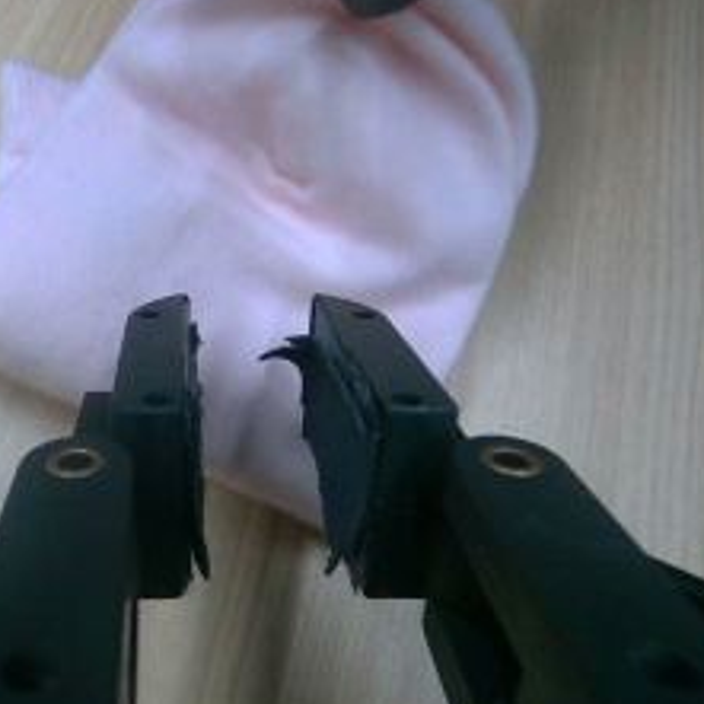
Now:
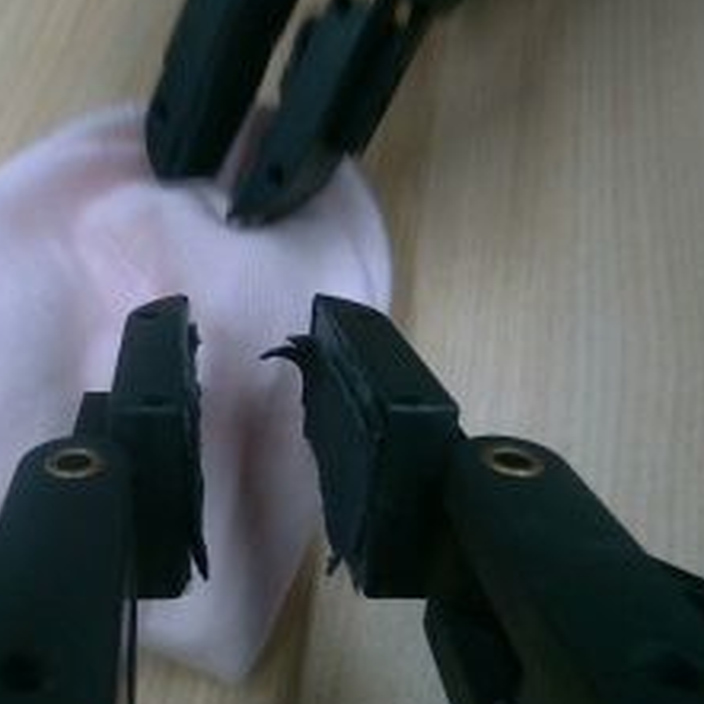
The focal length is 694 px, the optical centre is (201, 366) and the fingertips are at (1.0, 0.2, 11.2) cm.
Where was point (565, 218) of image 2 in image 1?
[648, 163]
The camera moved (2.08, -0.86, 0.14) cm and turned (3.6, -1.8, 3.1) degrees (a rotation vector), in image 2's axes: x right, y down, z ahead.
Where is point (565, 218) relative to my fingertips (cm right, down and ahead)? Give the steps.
Match in image 1: (648, 163)
Lens distortion: small
With the camera's turn undone = (648, 163) rotated by (-3.6, 1.8, -3.1) degrees = (661, 182)
Shift in x = 661 - 565 = 96 px
Pixels from centre = 661 - 201 = 460 px
Depth = (focal length · move right - pixels from centre · move ahead) / shift = (694 · 2.08 - 460 · 0.14) / 96 = (1443.52 - 64.4) / 96 = 1379.12 / 96 = 14.4 cm
Right of the camera = (x - centre x) · depth / focal length = (565 - 201) · 14.4 / 694 = 7.6 cm
Down from the camera = (y - centre y) · depth / focal length = (218 - 366) · 14.4 / 694 = -3.1 cm
From the fingertips = (right, down, depth) - fingertips = (7.6, -3.1, 14.4) - (1.0, 0.2, 11.2) = (6.6, -3.3, 3.2) cm
Is that point where the fingertips would close? no
